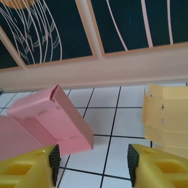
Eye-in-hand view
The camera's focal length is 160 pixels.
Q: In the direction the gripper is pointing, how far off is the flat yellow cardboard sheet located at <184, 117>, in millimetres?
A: 245 mm ahead.
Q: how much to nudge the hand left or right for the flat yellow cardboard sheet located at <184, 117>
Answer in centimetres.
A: I'd say 22.8 cm to the right.
